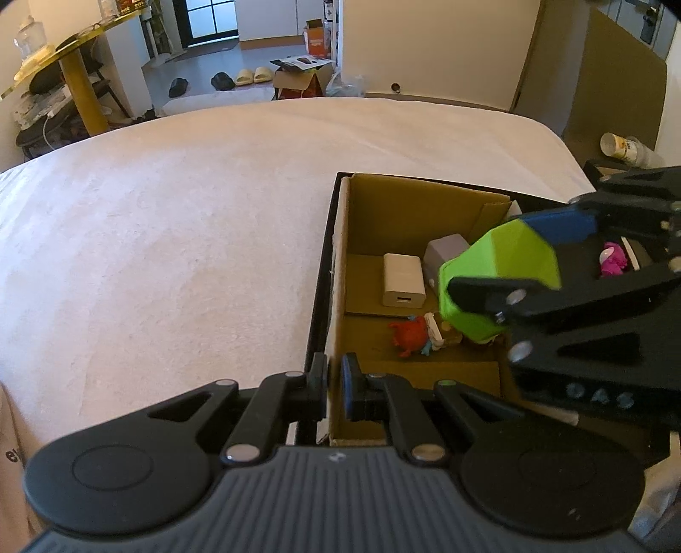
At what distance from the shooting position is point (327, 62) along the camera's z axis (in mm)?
1277

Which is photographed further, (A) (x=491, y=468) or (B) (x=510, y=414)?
(B) (x=510, y=414)

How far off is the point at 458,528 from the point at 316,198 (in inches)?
14.86

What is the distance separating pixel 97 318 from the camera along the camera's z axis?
0.289m

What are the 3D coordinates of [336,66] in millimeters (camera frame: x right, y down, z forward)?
(0, -1095, 1303)

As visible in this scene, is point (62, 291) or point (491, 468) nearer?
point (491, 468)

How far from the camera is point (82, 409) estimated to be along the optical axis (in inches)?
9.14

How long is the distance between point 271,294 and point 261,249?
0.061m

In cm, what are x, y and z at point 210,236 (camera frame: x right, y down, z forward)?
(-14.8, -5.9, 35.1)

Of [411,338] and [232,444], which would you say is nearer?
[232,444]

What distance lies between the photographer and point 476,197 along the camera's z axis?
0.839ft

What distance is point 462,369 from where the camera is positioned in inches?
9.97

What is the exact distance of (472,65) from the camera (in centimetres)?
118.3

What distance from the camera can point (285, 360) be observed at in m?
0.272

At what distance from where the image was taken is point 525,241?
0.139m

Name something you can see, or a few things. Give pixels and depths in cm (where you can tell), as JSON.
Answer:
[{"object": "black tray", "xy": [317, 306], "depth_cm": 27.8}, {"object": "open cardboard box", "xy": [408, 213], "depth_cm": 27.8}, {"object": "white bed sheet", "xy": [170, 234], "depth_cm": 35.4}, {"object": "white charger", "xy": [404, 281], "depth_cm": 27.8}, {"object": "grey cube", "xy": [444, 251], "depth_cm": 27.3}, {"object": "pink toy", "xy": [612, 260]}]

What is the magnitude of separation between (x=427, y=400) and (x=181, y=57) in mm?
3282

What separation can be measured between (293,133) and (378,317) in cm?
34.8
